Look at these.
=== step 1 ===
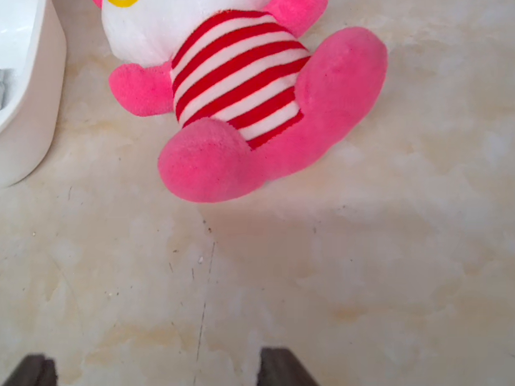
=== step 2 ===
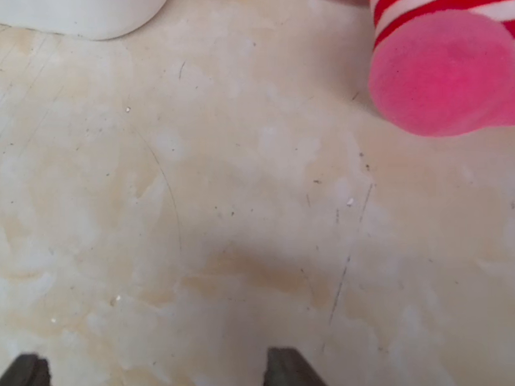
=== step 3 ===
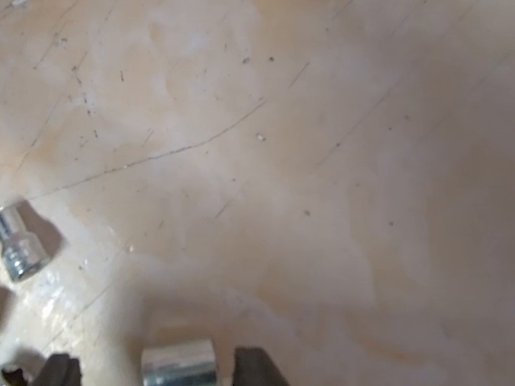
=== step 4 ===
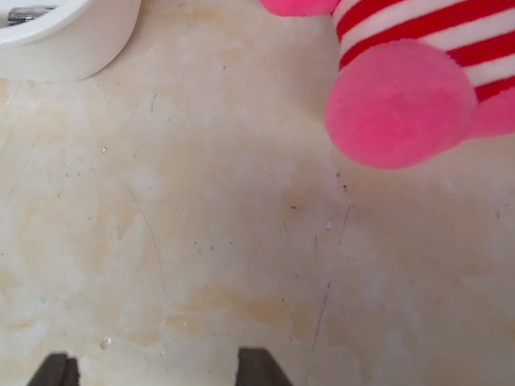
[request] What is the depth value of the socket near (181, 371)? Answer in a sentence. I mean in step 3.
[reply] It's 11.1 cm away.
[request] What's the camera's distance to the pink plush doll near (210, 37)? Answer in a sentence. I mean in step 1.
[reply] It's roughly 21.3 cm from the lens.
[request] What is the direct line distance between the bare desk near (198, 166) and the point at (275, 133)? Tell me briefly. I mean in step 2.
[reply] ~3.9 cm
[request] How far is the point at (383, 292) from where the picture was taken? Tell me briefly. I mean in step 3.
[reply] About 12.8 cm from the camera.
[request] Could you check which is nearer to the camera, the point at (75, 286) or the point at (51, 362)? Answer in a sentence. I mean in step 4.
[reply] The closer one is the point at (51, 362).
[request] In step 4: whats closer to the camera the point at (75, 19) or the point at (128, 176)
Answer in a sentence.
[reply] The point at (75, 19) is the nearer one.
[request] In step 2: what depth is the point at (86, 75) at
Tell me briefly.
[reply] 19.3 cm or so.
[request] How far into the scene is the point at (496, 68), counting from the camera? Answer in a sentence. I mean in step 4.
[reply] It's 15.4 cm away.
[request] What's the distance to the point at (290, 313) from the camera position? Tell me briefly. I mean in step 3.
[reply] Estimated at 12.4 cm.
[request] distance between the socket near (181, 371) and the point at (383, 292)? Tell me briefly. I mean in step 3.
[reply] approx 5.7 cm
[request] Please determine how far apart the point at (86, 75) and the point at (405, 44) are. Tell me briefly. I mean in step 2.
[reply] ~13.8 cm
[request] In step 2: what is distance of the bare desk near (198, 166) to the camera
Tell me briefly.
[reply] Roughly 19.1 cm from the viewpoint.
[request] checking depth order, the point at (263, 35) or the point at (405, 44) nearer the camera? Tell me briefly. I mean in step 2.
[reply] the point at (405, 44)
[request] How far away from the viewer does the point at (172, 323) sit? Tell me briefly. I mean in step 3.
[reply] Somewhere near 12.0 cm.
